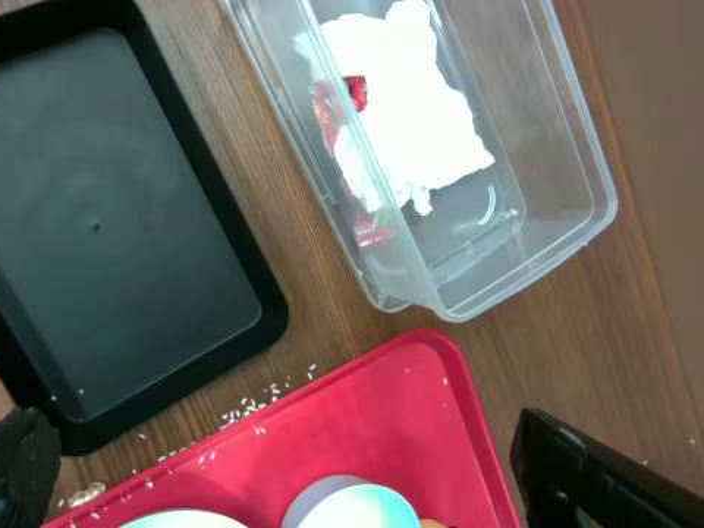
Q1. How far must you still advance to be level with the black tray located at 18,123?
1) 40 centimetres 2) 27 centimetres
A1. 2

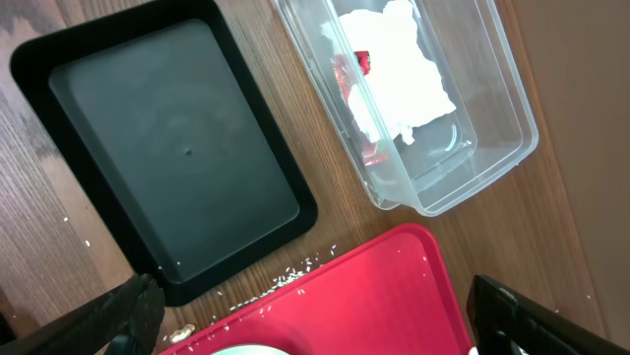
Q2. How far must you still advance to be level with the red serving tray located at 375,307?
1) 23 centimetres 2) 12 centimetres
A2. 1

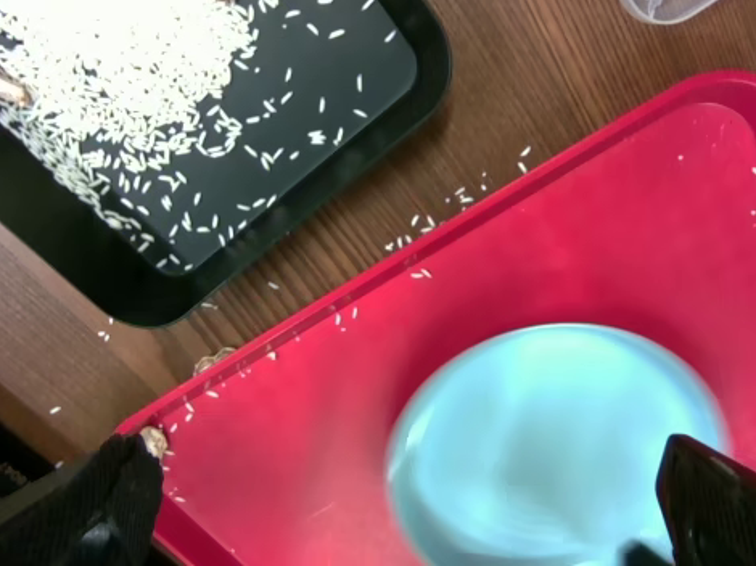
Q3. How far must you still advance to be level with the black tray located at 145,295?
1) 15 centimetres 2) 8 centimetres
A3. 1

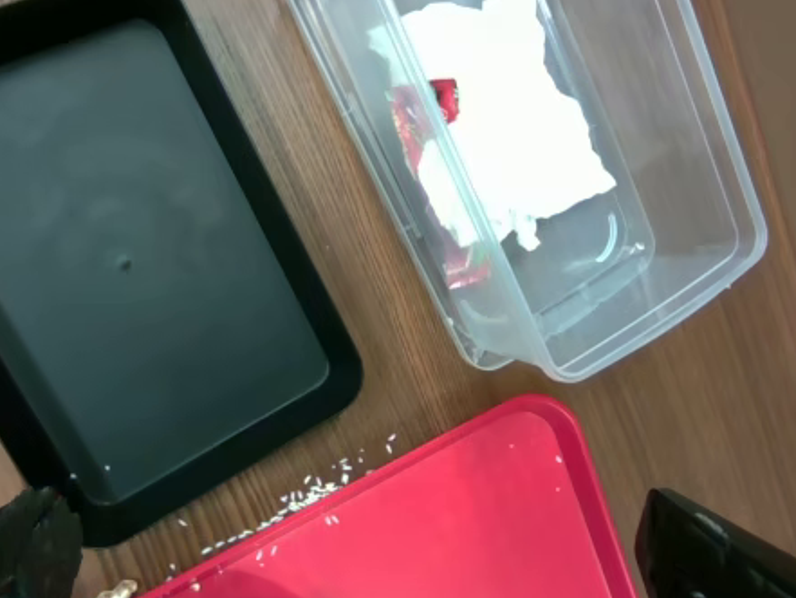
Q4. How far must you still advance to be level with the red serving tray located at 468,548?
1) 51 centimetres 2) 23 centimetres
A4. 2

